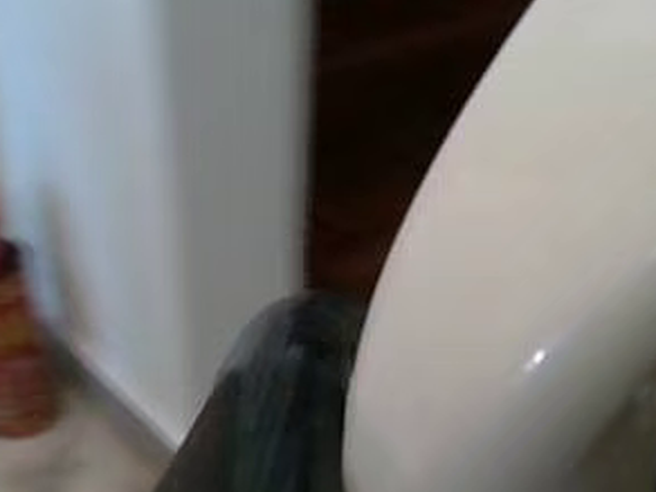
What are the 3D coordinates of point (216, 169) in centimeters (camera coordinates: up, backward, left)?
(6.6, -82.1, 9.8)

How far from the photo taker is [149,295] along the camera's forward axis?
0.897 meters

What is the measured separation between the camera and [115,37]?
0.786m

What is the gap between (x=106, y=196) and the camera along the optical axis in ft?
2.921

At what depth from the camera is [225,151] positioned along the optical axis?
2.684 ft

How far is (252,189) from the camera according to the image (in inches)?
33.57

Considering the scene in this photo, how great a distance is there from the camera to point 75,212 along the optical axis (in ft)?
3.134

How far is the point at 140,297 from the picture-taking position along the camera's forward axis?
91.6 cm

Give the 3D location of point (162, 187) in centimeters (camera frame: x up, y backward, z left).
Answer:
(5.0, -81.2, 14.4)

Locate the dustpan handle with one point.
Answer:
(605,203)

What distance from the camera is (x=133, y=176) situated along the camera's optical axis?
84.2 cm
